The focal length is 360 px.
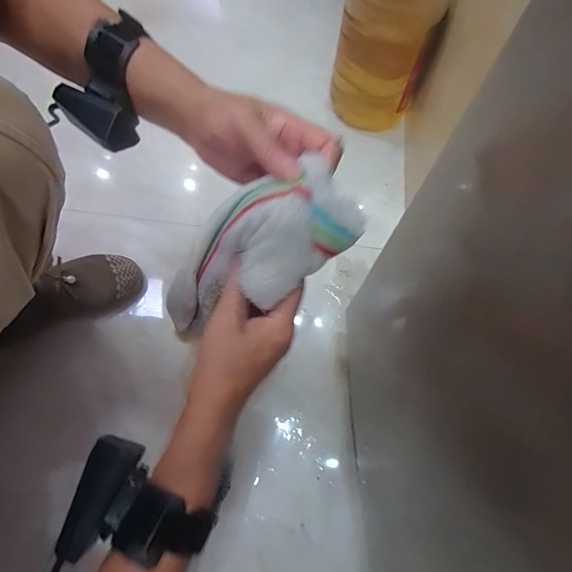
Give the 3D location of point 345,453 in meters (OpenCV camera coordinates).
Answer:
(0.085, 0.240, 0.499)

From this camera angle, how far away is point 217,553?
0.439 m

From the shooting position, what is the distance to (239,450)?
1.652 ft

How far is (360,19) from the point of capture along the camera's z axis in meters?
0.560

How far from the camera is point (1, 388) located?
1.742ft

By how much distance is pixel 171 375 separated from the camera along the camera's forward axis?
526 millimetres

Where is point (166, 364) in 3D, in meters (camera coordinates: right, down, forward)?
(-0.177, 0.117, 0.534)

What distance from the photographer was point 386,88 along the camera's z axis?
2.045ft

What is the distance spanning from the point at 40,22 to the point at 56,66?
0.101 feet

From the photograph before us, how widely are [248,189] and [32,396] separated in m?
0.500

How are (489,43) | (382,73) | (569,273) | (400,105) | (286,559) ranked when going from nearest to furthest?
(569,273)
(286,559)
(489,43)
(382,73)
(400,105)

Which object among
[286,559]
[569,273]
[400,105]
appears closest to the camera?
[569,273]

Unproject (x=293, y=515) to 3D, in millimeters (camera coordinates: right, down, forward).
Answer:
(10, 310, 468)

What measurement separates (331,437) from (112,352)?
35.3 cm

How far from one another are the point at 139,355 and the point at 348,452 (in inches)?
13.44

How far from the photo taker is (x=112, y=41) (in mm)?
293

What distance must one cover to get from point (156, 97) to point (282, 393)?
1.328 feet

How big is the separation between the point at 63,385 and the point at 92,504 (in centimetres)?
37.6

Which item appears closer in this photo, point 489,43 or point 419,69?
point 489,43

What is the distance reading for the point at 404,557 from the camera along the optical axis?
44.8cm

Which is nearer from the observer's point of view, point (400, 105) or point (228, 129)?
point (228, 129)

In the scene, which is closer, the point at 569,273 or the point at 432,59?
the point at 569,273

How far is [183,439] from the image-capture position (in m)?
0.233
